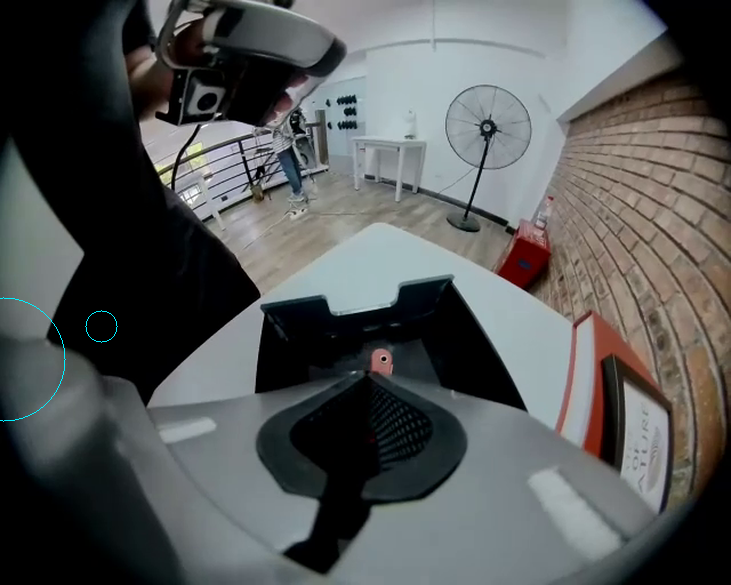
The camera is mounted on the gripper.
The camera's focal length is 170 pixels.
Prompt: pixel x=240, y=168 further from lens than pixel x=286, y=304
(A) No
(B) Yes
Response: (B) Yes

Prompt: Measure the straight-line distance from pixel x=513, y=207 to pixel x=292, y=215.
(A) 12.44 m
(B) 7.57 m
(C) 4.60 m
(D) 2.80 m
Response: (D) 2.80 m

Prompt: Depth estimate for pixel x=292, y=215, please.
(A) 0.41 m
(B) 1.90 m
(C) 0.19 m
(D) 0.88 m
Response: (B) 1.90 m

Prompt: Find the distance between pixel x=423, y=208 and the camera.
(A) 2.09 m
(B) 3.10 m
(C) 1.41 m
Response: (A) 2.09 m

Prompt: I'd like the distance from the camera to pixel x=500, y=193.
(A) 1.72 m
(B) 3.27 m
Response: (A) 1.72 m

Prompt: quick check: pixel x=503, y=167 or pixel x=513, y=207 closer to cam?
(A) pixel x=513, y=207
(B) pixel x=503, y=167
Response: (B) pixel x=503, y=167

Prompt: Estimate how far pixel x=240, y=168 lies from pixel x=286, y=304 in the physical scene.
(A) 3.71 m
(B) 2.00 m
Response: (A) 3.71 m

